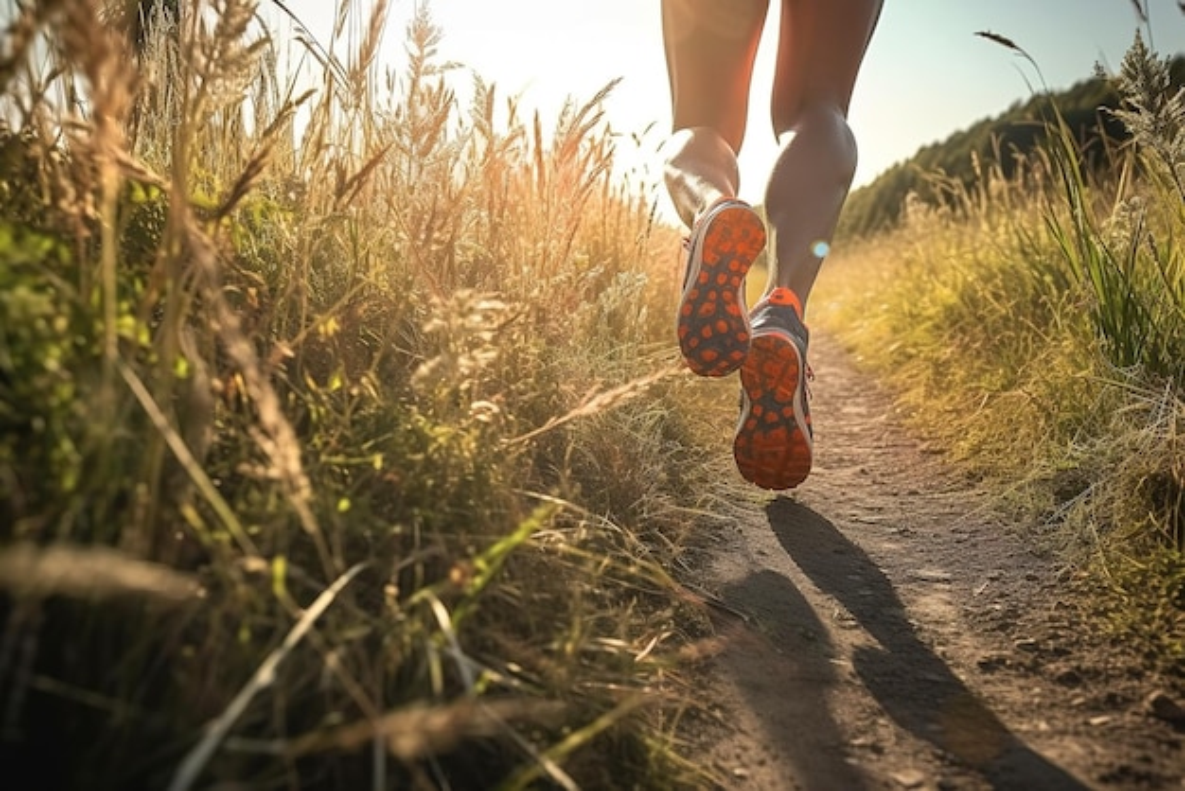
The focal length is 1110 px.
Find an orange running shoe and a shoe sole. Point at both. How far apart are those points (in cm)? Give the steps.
Orange running shoe: at (775, 396), depth ≈ 143.6 cm
Shoe sole: at (720, 294), depth ≈ 144.4 cm
Offset across the image ≈ 15.0 cm
Depth offset = 144.4 - 143.6 = 0.8 cm
Distance = sqrt(offset across the image^2 + depth offset^2) = sqrt(15.0^2 + 0.8^2) = 15.0 cm
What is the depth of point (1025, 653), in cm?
114.7
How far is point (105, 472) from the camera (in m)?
0.81
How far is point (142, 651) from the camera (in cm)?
79.7
